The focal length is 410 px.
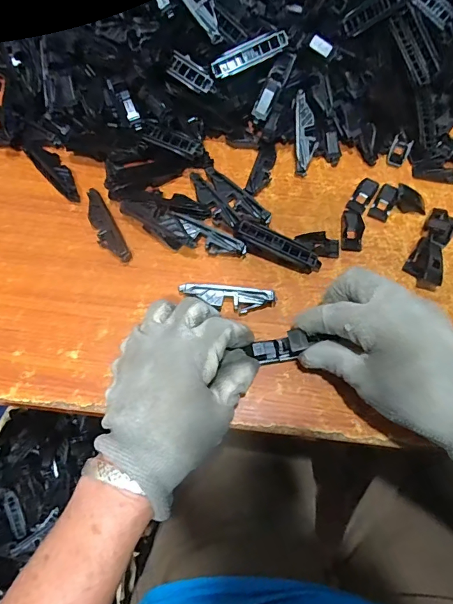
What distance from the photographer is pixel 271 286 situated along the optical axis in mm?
370

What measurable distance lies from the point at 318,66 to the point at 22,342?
0.373m

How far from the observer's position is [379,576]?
0.404m

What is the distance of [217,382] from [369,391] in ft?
0.348

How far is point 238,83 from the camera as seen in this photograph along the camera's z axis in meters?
0.400

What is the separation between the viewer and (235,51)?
0.392 meters

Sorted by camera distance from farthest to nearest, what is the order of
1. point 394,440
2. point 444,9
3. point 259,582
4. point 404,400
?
point 444,9 > point 259,582 > point 394,440 > point 404,400

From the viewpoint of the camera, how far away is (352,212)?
398 mm

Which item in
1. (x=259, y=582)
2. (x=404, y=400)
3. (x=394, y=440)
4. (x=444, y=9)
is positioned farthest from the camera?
(x=444, y=9)

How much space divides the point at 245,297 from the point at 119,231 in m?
0.135

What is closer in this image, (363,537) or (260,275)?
(260,275)

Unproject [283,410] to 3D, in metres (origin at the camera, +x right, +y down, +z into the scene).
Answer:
(0.045, 0.086, 0.328)

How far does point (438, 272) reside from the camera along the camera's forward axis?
0.363 metres

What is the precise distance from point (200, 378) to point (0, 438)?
664mm

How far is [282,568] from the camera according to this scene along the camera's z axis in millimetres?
381

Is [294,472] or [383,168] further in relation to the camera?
[294,472]

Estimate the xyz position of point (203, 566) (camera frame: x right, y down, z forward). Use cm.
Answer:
(-2.1, 24.1, 37.9)

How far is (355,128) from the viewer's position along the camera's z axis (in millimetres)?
418

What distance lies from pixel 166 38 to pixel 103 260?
7.95 inches

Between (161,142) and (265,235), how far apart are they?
13.0cm

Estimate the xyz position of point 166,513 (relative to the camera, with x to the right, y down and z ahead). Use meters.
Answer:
(-0.038, 0.133, 0.262)

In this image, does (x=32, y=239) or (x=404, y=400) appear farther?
(x=32, y=239)

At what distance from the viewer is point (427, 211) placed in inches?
16.00
